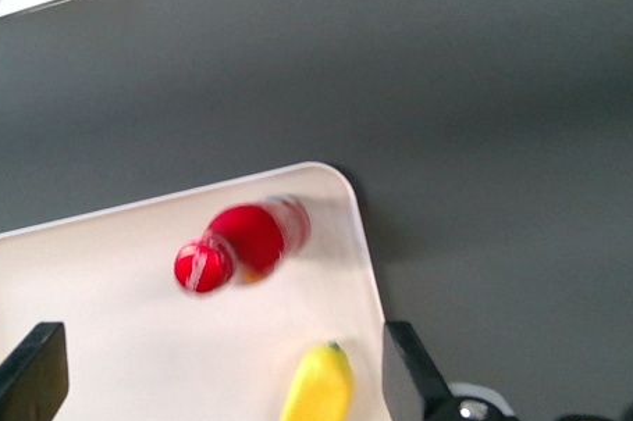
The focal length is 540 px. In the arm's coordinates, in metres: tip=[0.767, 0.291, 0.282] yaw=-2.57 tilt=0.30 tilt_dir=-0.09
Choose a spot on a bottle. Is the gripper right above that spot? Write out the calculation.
Bottle: pixel (248, 238)
Spot straight below the gripper: (327, 230)
Gap right in the image ≈ -0.039 m
Gap up in the image ≈ 0.006 m
Image right, in the arm's axes = (cos(yaw), sin(yaw)) = (cos(-2.57), sin(-2.57)) = (-0.841, -0.541)
Image up, in the arm's axes = (-sin(yaw), cos(yaw)) = (0.541, -0.841)
Move = gap right × image right + gap up × image up = -0.039 × (-0.841, -0.541) + 0.006 × (0.541, -0.841) = (0.036, 0.016) m
Goal = tip + move = (0.767, 0.291) + (0.036, 0.016) = (0.803, 0.307) m
Length of the move = √(0.036² + 0.016²) = 0.039 m
Lined up (within 0.02 m)? 0.039 ≥ 0.02, so no
